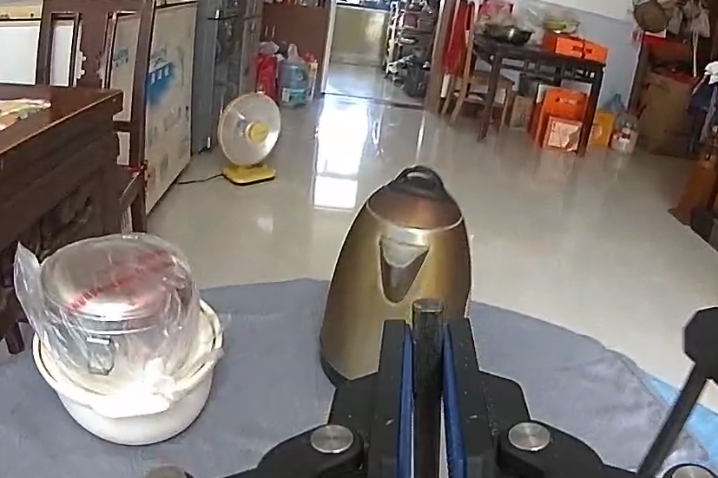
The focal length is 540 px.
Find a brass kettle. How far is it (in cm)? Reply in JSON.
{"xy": [406, 250], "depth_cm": 47.7}
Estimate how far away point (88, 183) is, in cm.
70.9
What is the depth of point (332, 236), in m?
2.215
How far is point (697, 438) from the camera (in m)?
0.505
